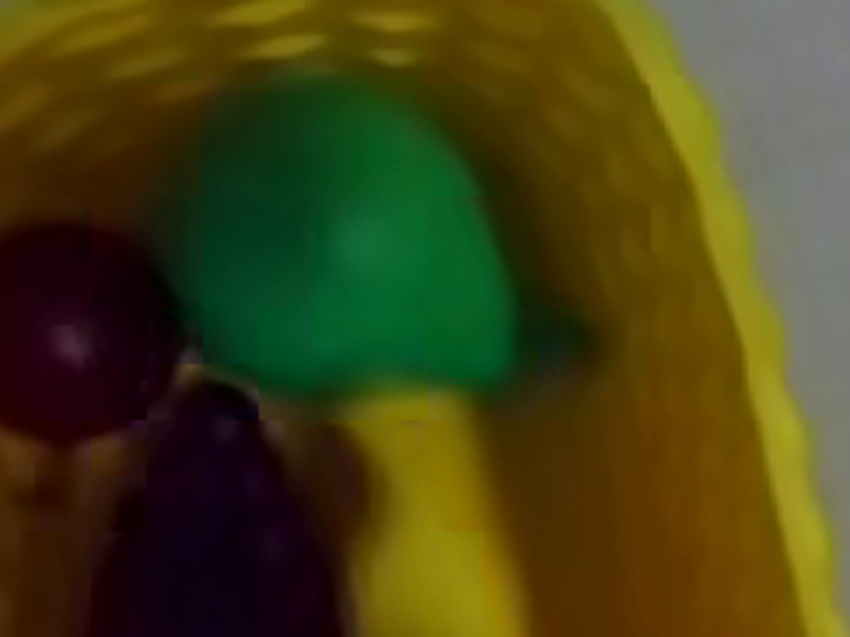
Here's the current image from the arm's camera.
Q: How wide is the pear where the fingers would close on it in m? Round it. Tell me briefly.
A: 0.07 m, roughly.
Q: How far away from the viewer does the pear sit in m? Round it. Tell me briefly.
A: Roughly 0.25 m.
